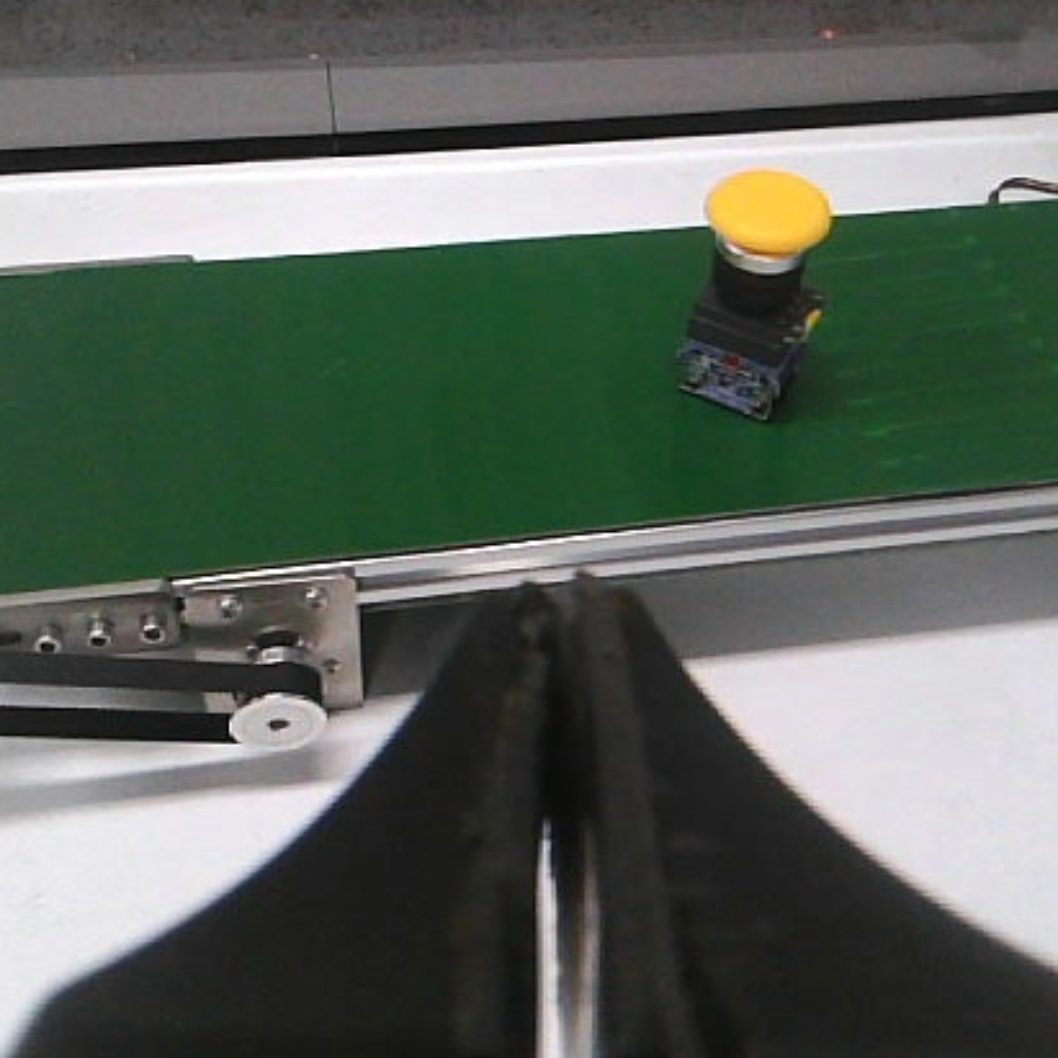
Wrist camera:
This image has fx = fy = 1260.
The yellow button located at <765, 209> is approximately 37 millimeters in width.
